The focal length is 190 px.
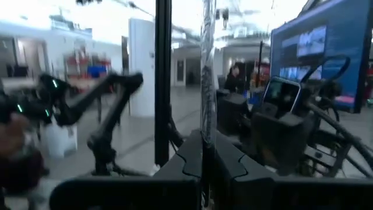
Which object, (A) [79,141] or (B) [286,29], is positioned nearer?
(B) [286,29]

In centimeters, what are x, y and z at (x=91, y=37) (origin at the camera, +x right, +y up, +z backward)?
(-198.1, 140.7, -390.5)

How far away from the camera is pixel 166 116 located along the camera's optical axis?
21.00 inches

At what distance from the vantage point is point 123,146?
289.5 centimetres

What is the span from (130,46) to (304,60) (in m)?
3.335

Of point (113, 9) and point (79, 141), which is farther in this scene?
point (113, 9)

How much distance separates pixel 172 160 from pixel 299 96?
24.2cm

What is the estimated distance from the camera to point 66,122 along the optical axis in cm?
50.8

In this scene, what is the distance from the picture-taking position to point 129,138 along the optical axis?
10.607 feet

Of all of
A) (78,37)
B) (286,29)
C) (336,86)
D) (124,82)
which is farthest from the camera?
(78,37)

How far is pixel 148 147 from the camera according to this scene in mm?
2877

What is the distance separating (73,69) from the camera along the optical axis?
386.3cm

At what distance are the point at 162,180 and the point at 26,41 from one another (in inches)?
180.91

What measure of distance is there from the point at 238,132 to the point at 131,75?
483mm

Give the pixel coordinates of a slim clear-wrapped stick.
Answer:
[204, 69]

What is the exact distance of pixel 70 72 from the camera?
3.843 metres

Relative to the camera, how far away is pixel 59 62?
3.794 meters

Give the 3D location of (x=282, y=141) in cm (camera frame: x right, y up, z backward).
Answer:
(10.6, -3.9, -20.8)
